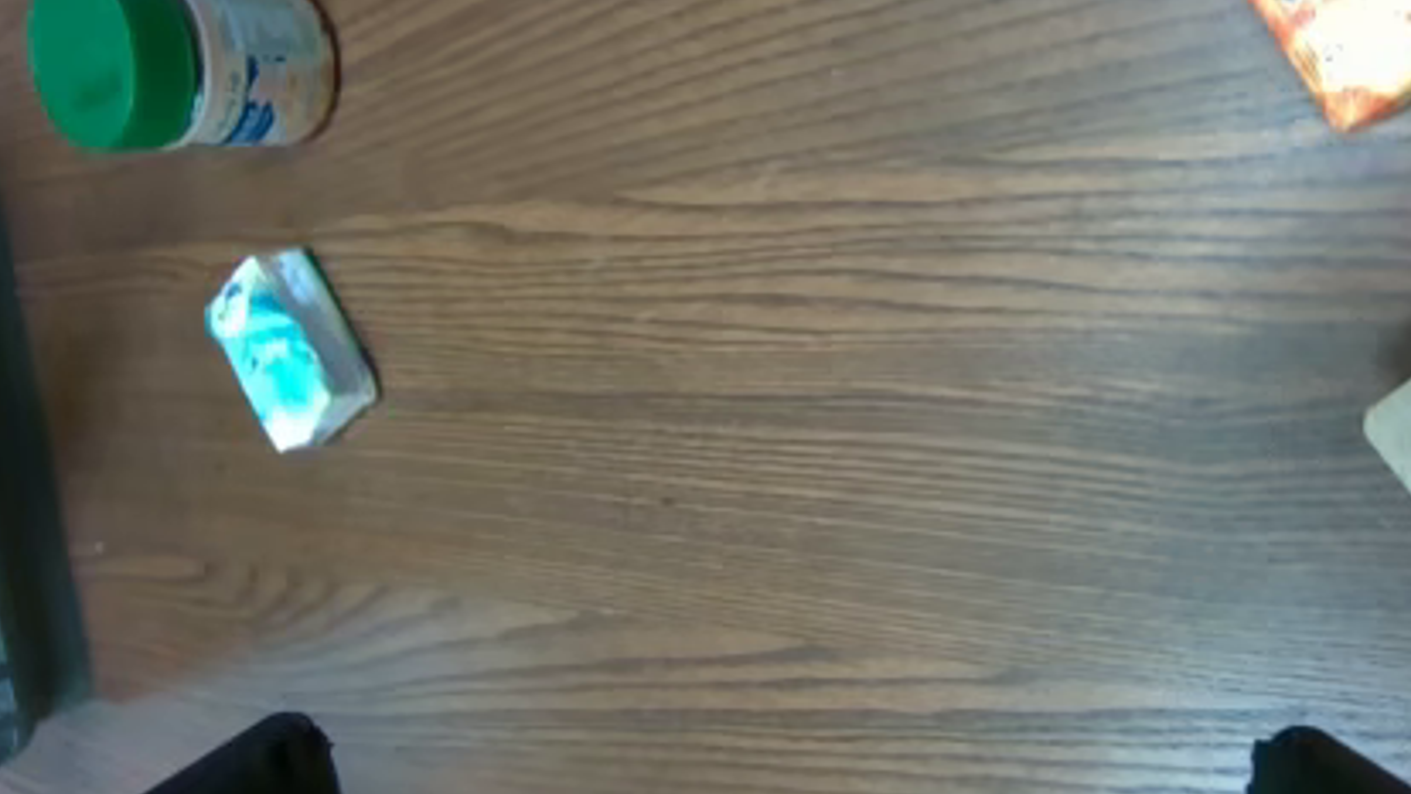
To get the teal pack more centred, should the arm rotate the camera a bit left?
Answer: yes
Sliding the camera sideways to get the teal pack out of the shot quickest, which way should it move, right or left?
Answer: right
